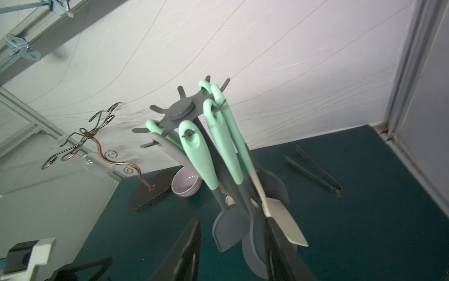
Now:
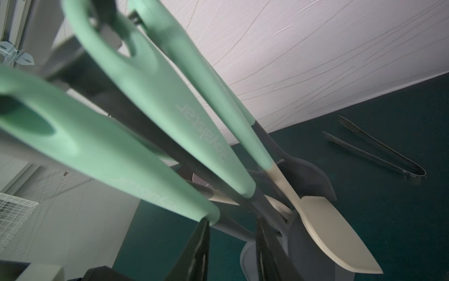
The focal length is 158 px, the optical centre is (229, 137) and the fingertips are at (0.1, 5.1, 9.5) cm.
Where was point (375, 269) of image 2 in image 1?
[305, 243]
